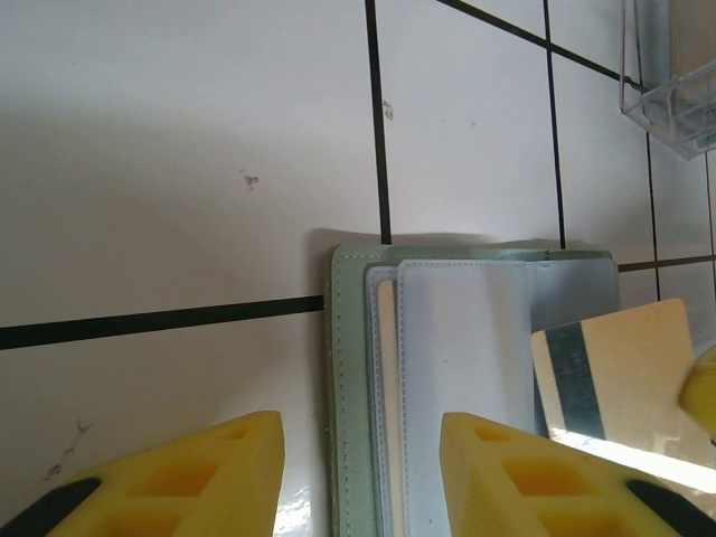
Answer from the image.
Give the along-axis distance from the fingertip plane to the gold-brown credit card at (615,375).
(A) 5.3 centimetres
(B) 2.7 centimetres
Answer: A
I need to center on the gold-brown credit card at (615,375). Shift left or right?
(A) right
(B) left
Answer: A
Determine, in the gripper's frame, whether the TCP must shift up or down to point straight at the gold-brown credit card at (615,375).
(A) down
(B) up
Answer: A
